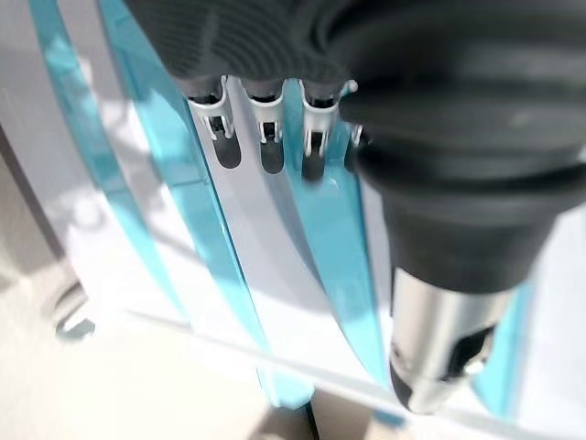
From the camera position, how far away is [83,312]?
0.499 meters

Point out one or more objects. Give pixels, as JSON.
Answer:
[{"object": "blue drawer fronts", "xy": [192, 183]}]
